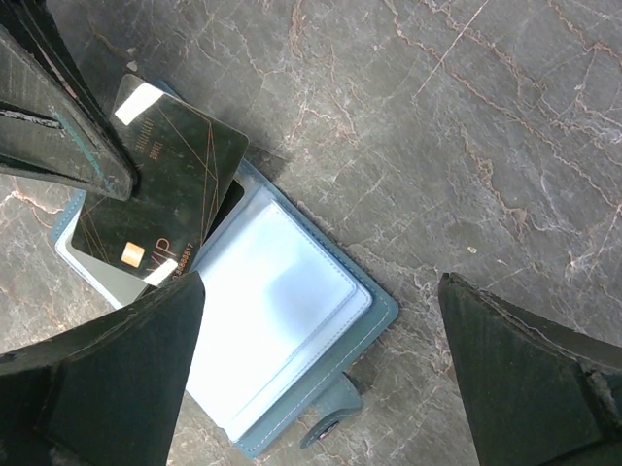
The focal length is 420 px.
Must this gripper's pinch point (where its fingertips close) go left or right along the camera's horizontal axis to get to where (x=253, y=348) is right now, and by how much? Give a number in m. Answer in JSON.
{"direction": "left", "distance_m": 0.029}

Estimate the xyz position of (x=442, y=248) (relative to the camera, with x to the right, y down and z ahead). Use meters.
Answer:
(0.055, 0.006, 0.174)

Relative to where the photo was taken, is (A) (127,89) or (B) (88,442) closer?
(B) (88,442)

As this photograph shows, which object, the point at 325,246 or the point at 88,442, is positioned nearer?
the point at 88,442

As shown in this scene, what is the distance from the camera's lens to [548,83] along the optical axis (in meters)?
0.160

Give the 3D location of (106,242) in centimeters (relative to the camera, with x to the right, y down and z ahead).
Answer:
(-9.1, 0.4, 19.0)

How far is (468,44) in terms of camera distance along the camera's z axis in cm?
16.8

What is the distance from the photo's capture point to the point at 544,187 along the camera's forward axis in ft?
0.532

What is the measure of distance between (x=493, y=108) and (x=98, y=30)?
0.197 metres

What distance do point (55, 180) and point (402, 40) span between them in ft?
0.507

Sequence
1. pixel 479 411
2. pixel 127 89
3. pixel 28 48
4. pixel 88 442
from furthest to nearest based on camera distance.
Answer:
pixel 127 89 > pixel 28 48 > pixel 479 411 > pixel 88 442

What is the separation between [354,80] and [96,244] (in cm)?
13.6

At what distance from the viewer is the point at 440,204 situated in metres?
0.174

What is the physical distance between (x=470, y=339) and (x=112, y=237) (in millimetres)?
154

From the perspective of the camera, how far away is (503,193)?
16.6cm

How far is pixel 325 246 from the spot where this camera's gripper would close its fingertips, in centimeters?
3.4

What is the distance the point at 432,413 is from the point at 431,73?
14.4 centimetres

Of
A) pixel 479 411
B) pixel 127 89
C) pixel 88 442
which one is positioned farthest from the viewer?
pixel 127 89

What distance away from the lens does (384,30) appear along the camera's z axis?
0.582 feet

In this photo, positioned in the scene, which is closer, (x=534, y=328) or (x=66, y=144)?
(x=534, y=328)

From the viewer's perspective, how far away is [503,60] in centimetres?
16.4

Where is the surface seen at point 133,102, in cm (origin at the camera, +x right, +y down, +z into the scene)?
(-7.2, -5.3, 17.2)

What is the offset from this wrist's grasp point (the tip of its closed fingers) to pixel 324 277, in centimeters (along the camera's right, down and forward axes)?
(0.2, 0.1, 2.8)

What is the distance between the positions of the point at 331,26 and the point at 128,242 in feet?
0.429

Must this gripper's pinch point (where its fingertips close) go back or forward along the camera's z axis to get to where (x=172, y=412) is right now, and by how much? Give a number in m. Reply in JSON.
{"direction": "back", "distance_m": 0.028}

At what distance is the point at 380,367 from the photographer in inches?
7.23

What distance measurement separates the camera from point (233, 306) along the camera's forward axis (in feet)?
0.621
